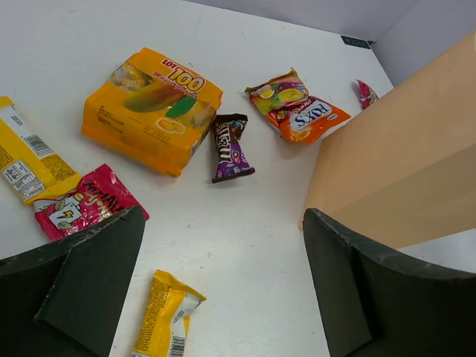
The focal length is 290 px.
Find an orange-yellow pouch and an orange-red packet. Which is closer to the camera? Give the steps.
Orange-yellow pouch: pixel (152, 113), depth ≈ 36.0 cm
Orange-red packet: pixel (301, 117), depth ≈ 49.9 cm
Comparison: 36.0 < 49.9
Closer: orange-yellow pouch
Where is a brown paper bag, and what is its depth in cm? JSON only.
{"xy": [394, 178], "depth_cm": 32.4}
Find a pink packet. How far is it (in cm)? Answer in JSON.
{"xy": [101, 196], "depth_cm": 34.5}
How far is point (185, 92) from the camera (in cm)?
39.9
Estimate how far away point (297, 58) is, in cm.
65.6
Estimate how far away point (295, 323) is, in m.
0.386
